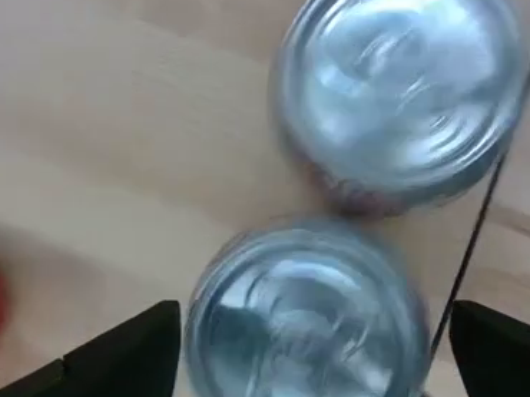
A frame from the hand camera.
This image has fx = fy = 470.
> Forward distance along the approach axis, fingertips to the thin side rail at pixel x=480, y=222, in millimeters? Number only.
136
> Is the thin side rail at pixel x=480, y=222 on the gripper's right or left side?
right
